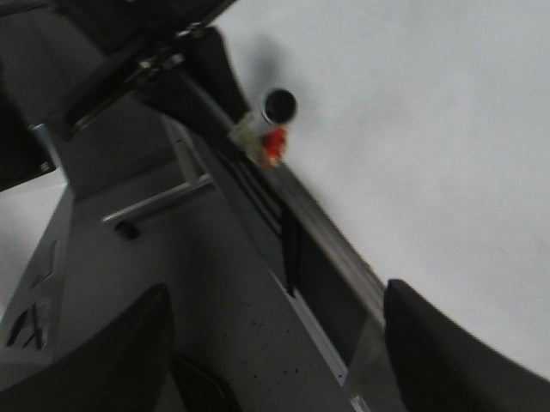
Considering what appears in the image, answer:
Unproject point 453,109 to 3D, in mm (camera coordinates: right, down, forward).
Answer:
(99, -50, 240)

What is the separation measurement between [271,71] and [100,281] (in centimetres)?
110.0

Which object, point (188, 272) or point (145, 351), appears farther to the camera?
point (188, 272)

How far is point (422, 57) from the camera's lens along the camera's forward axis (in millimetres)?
255

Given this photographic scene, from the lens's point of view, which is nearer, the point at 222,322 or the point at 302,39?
the point at 302,39

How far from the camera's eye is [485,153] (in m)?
0.225

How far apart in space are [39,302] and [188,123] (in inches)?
14.16

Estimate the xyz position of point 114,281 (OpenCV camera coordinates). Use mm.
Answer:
(-481, 247, 1244)

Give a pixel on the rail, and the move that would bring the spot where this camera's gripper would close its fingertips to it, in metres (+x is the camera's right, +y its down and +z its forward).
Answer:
[335, 249], offset (0.037, 0.003, 0.160)

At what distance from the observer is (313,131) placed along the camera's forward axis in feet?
1.020

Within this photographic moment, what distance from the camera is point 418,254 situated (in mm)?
241

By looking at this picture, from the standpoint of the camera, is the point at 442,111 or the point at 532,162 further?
the point at 442,111

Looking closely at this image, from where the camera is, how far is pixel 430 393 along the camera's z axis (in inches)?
3.16

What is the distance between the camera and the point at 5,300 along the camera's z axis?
0.428 metres

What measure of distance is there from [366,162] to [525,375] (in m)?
0.216

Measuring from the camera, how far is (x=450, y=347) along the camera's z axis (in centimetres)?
7.8

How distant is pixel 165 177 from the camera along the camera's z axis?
4.742 ft

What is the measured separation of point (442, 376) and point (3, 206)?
522mm
